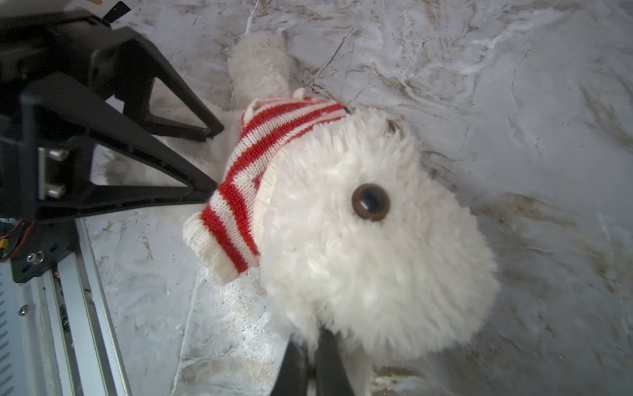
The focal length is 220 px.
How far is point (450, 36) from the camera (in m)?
0.28
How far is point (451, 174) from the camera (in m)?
0.22
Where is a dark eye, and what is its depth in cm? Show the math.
Location: (370, 198)
Opposite edges: (352, 202), (389, 202)
Span in the image = 389 - 352 = 37 px
Actual span: about 1.5 cm
Distance = focal length * actual span / span in the image = 220 * 1.5 / 37 = 8.9 cm
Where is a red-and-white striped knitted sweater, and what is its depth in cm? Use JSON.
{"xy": [278, 120], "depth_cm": 13.2}
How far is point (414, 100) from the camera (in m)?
0.25
